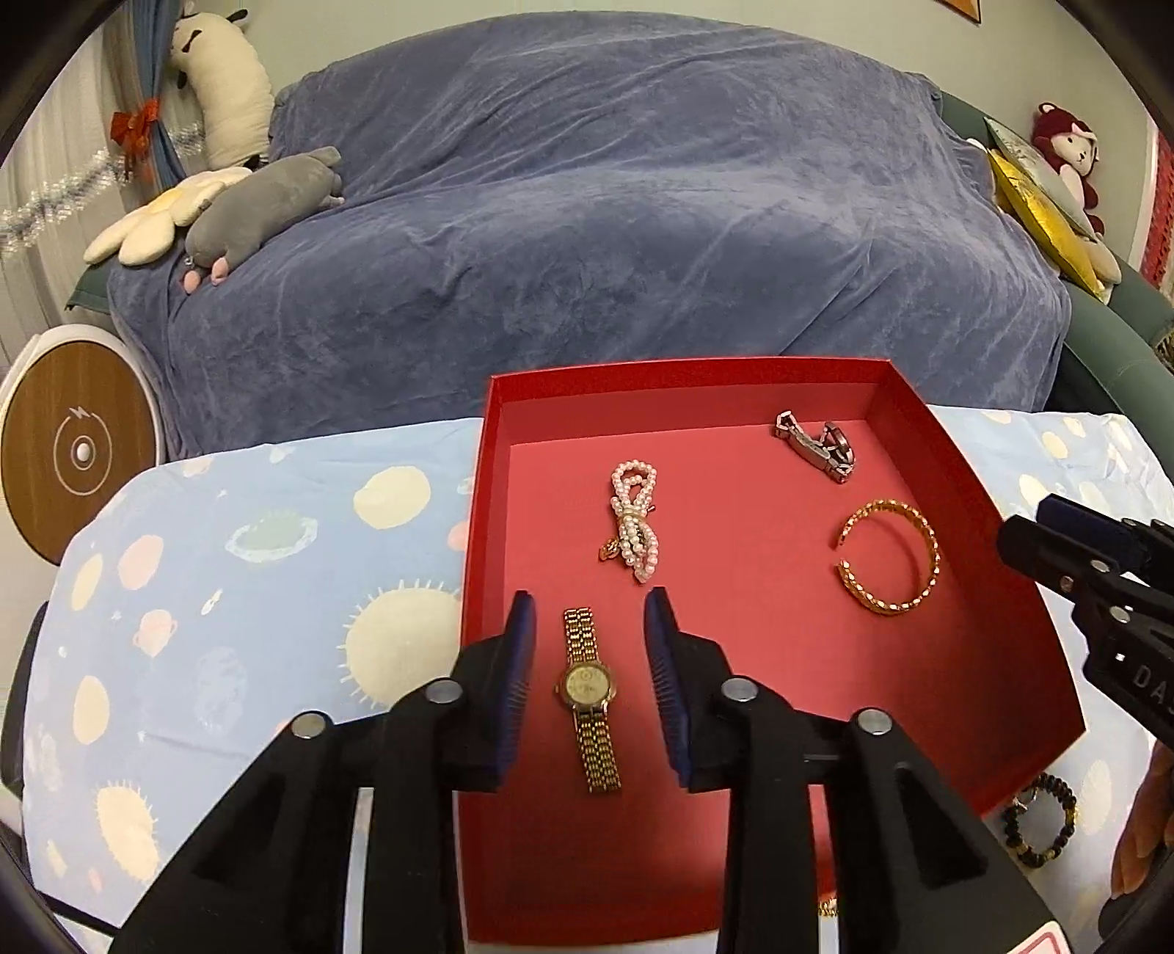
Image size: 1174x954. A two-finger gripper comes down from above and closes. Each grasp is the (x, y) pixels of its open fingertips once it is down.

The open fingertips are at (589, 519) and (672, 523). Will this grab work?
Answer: Yes

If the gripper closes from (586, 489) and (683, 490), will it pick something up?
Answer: Yes

